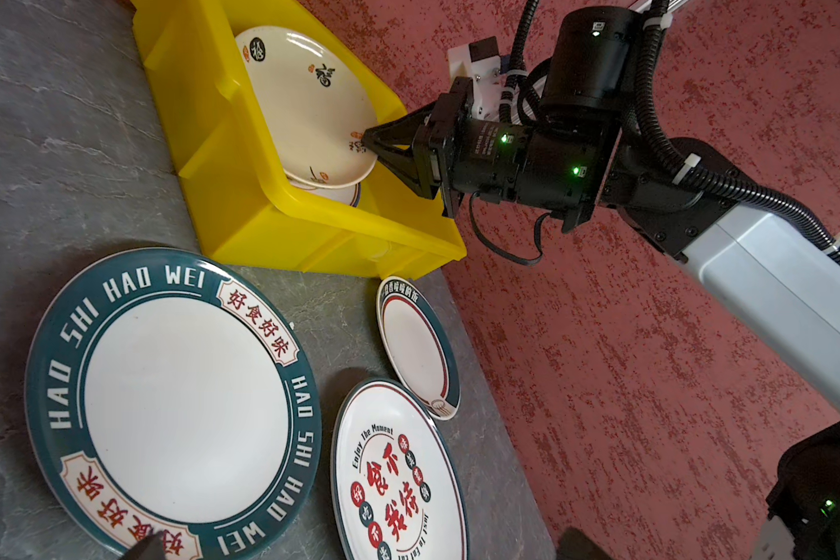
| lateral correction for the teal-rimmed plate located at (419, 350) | Right. |
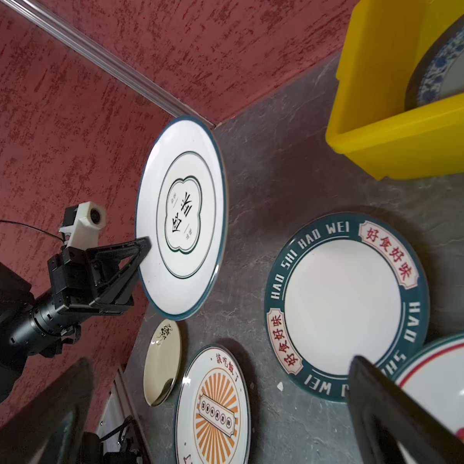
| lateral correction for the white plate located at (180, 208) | Left. |
